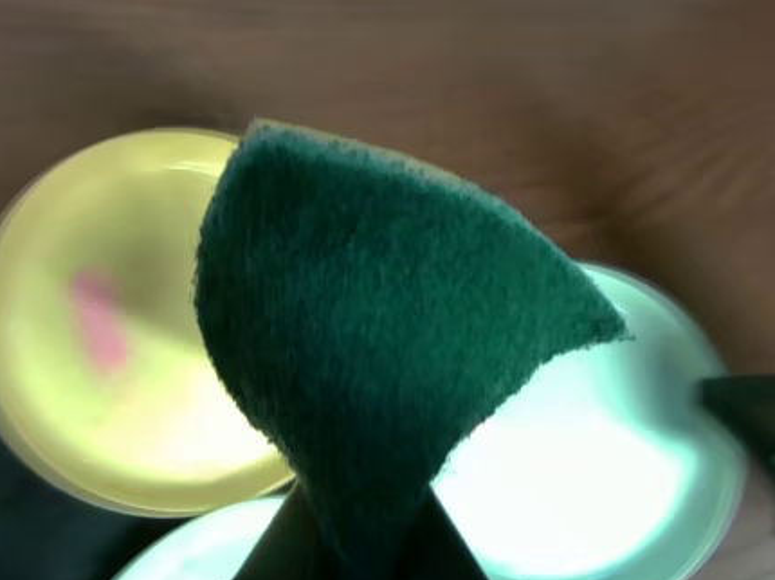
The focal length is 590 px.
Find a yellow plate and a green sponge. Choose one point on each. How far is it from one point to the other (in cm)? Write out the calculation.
Yellow plate: at (110, 409), depth ≈ 27.7 cm
Green sponge: at (390, 301), depth ≈ 7.0 cm
Difference across the image ≈ 13.3 cm
Depth difference = 27.7 − 7.0 = 20.7 cm
Straight-line distance = √(difference across the image² + depth difference²) = √(13.3² + 20.7²) = 24.6 cm
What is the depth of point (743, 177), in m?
0.490
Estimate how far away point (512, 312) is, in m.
0.071
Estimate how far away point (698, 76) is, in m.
0.509
